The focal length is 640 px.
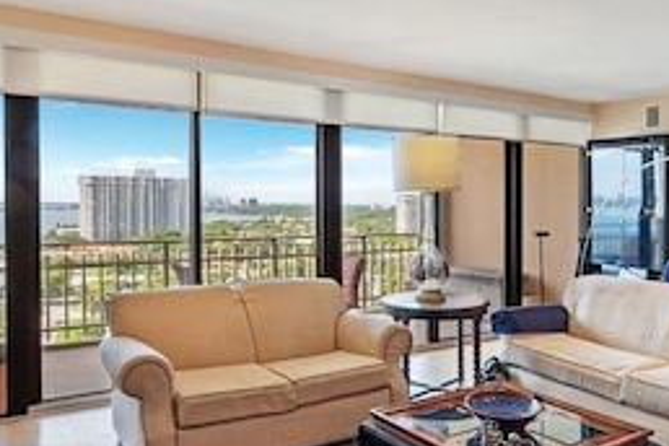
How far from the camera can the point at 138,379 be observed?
2801mm

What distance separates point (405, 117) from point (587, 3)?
213cm

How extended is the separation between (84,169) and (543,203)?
436cm

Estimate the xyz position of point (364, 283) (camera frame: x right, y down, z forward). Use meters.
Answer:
(0.30, 0.53, 5.97)

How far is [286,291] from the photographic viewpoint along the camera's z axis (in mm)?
3711

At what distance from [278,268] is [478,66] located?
218 cm

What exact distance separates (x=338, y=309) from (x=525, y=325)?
112 cm

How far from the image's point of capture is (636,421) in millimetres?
3045

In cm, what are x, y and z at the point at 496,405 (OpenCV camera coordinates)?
(64, 70, 254)

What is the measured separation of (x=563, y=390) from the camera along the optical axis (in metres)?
3.47

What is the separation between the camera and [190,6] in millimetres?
3363

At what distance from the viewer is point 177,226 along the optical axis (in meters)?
4.31

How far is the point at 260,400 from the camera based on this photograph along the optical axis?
3030 millimetres

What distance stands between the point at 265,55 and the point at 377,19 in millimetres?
1049

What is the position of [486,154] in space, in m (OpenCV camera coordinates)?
(1.53, -0.70, 6.27)

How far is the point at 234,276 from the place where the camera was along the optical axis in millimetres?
4863

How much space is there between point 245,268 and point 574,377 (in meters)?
2.54

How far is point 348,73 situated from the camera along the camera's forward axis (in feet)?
15.3
